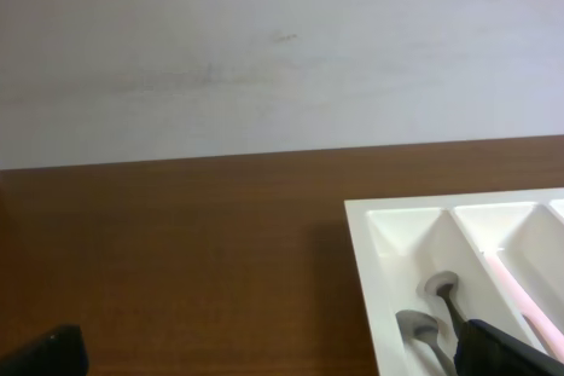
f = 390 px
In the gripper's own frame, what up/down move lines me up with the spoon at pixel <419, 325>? 13.8 cm down
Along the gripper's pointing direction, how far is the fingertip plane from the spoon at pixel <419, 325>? 15.2 cm
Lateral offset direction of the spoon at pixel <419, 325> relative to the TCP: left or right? right
